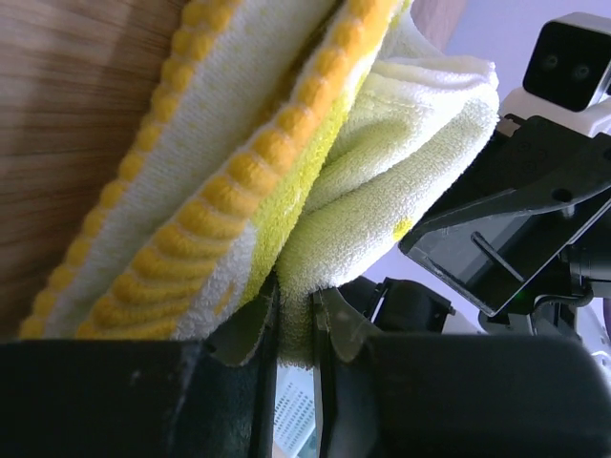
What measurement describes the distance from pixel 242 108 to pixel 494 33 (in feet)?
2.187

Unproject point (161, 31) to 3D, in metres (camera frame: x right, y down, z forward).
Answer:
(-0.031, -0.043, 0.080)

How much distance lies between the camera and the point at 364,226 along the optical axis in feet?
0.407

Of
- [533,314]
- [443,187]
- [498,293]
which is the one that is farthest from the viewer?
[533,314]

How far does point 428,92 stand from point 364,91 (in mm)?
21

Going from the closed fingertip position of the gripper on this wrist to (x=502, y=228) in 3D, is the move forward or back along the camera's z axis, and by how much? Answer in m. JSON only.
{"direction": "forward", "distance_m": 0.029}

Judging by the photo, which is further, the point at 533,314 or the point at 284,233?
the point at 533,314

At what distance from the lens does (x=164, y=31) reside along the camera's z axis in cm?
8.1

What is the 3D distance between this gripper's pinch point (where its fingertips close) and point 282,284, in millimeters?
28

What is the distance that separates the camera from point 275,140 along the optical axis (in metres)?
0.087

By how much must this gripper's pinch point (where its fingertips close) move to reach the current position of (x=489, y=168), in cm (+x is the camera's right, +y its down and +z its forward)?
(9.9, -5.1, 4.6)

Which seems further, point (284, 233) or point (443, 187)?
point (443, 187)

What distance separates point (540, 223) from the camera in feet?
0.606

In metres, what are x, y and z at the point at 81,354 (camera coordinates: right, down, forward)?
(-0.020, 0.011, 0.033)

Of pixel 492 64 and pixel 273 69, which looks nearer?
pixel 273 69

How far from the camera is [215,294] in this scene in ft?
0.324

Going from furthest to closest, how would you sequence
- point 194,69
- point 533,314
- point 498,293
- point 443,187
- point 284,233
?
point 533,314 > point 498,293 > point 443,187 > point 284,233 > point 194,69

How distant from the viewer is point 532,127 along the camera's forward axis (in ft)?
0.650

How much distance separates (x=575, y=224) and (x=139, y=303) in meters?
0.193

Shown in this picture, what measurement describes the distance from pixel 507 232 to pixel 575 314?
0.201 metres

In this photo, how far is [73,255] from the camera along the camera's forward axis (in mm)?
83

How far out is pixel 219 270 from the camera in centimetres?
9.5

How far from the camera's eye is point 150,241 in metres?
0.086

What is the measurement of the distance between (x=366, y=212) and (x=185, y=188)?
6.0 centimetres

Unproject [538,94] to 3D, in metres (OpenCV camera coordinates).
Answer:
(0.143, -0.084, 0.228)

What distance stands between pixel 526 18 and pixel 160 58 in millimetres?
689

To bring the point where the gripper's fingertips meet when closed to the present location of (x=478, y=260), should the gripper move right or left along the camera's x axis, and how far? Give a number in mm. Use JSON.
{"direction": "right", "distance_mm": 88}
